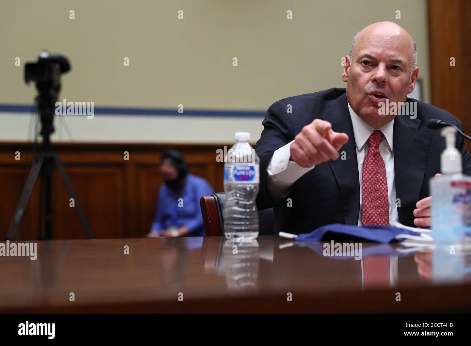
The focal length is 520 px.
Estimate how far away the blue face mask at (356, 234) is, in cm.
105.7
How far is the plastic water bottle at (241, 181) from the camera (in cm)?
127.3
